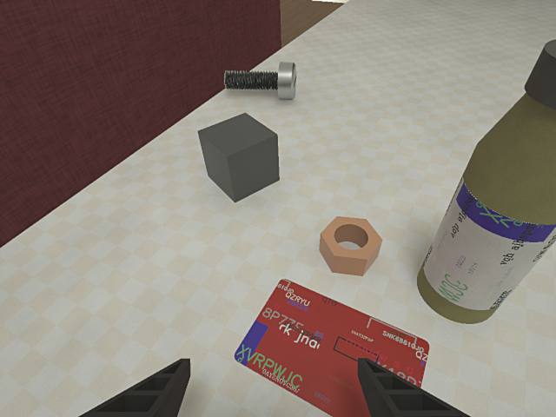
Tell me how to nudge the arm so it's aiming right at the bolt.
0.4 inches left; 6.8 inches up.
Give the lateral move that would center the gripper on the nut.
2.0 inches right.
Does the bottle sit on the left-hand side of the gripper in this picture? Reply YES or NO.
NO.
